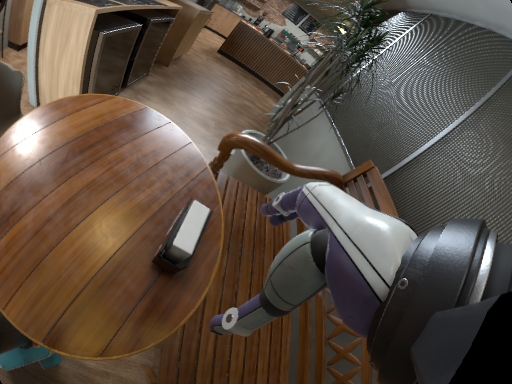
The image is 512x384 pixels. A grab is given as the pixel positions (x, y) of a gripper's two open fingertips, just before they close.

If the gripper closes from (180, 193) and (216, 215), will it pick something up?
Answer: No

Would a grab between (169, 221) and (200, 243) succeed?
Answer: Yes

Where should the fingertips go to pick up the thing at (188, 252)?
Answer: [[167, 222], [201, 244]]

